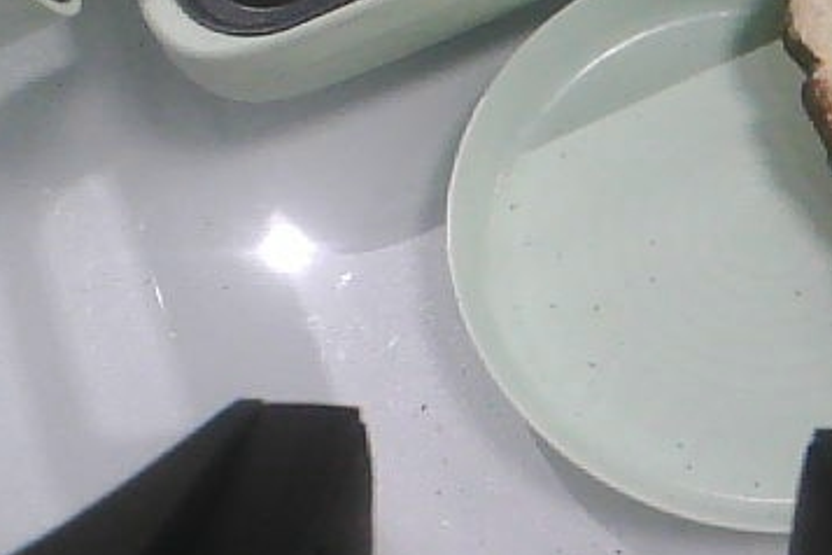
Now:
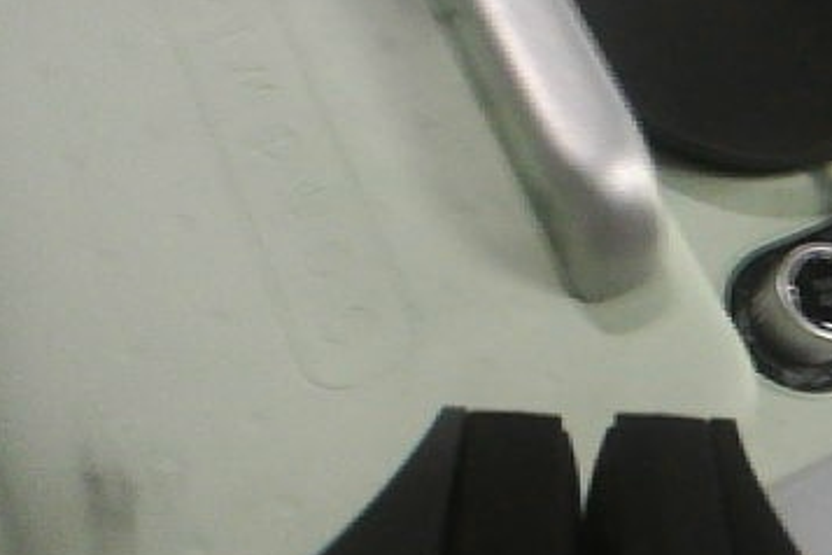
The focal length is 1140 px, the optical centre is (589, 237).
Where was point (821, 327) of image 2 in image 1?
out of view
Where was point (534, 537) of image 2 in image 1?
on the gripper
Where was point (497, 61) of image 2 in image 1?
out of view
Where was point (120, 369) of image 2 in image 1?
out of view
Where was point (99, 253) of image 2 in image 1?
out of view
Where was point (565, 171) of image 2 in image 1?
out of view
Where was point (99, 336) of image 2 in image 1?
out of view
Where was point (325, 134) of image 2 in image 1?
out of view
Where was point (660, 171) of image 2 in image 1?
out of view
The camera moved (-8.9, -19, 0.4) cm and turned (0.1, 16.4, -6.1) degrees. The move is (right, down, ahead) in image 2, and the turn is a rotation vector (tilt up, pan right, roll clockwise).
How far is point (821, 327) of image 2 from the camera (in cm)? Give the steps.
In image 1: out of view, so can't triangulate
Depth ≈ 33.5 cm
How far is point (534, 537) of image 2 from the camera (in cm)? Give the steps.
In image 1: it moves with the camera, so can't triangulate
Depth ≈ 9.4 cm
